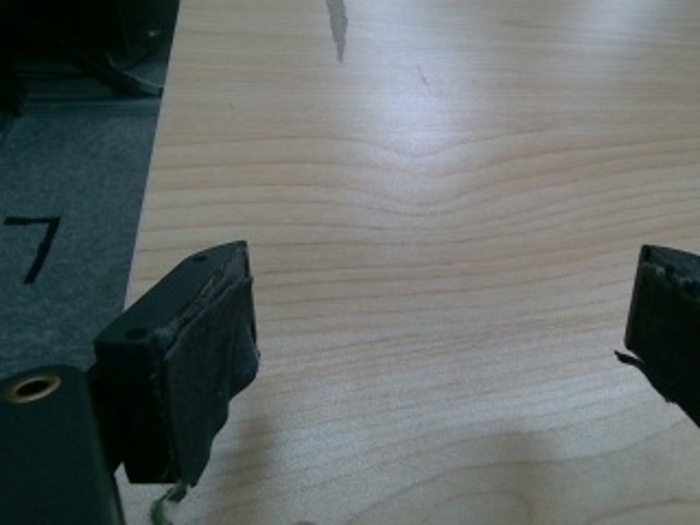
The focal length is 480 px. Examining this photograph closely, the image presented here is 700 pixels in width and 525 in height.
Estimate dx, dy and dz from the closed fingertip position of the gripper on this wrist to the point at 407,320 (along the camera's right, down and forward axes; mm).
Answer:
(-4, 9, 19)

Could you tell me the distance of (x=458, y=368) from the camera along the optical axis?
4.84 inches

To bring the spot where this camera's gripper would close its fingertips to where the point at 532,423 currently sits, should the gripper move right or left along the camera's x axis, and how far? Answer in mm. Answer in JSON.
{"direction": "right", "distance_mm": 25}

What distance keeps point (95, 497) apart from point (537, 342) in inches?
4.37

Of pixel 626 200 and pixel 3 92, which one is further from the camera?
pixel 3 92

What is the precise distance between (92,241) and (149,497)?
999 mm

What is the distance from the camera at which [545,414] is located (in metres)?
0.116

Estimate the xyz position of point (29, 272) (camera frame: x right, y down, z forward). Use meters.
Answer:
(-0.591, 0.018, 0.933)

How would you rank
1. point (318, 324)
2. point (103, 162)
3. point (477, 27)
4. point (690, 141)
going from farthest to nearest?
1. point (103, 162)
2. point (477, 27)
3. point (690, 141)
4. point (318, 324)

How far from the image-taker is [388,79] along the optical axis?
0.204 m

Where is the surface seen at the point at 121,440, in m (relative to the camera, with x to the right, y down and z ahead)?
(-0.032, 0.025, 0.070)

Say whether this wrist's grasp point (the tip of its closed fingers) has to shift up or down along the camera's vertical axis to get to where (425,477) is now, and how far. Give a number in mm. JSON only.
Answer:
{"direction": "down", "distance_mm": 41}

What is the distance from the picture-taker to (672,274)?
0.078 m

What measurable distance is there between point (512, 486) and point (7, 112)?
142.9 cm

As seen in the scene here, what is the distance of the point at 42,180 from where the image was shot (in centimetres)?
107.8

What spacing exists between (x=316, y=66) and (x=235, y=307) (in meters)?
0.150

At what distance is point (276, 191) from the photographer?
0.522 ft

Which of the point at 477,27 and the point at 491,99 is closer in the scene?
the point at 491,99

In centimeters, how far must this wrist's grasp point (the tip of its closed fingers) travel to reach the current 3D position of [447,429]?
3.3

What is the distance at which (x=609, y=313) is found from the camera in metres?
0.135

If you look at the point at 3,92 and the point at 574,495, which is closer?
the point at 574,495

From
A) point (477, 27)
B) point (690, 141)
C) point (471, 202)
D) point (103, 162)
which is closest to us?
point (471, 202)

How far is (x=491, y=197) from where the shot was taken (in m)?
0.163

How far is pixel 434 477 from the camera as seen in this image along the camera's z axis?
0.348ft

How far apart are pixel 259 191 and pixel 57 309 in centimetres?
88.1

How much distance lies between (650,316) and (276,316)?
0.293 ft

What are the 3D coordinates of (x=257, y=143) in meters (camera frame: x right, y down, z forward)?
(-0.033, -0.043, 0.174)
